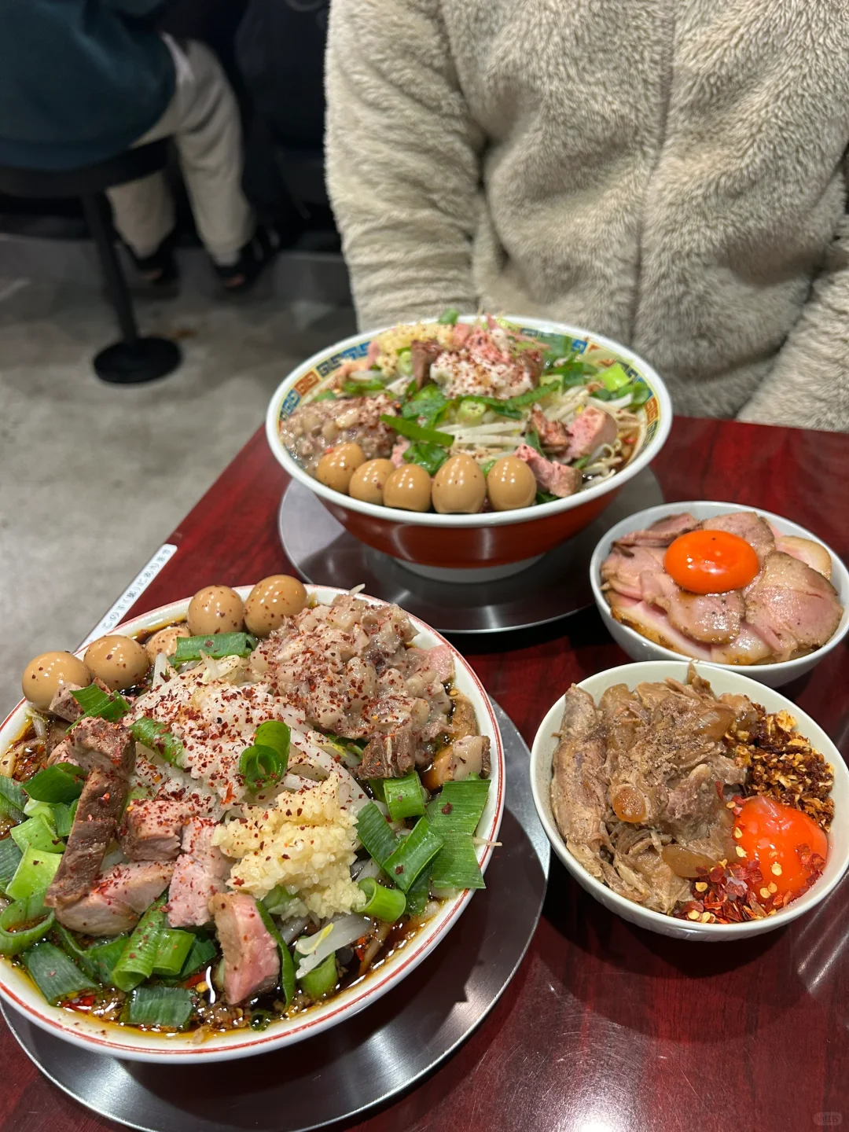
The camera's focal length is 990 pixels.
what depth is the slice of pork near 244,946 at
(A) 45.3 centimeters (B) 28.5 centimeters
(A)

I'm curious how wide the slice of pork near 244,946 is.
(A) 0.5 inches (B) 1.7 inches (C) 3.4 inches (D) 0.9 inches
(D)

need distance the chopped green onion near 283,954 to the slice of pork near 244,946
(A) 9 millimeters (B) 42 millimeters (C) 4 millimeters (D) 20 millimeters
(D)

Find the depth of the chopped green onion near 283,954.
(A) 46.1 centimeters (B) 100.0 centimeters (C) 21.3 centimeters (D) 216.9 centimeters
(A)

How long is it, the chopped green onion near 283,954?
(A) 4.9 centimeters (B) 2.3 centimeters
(A)

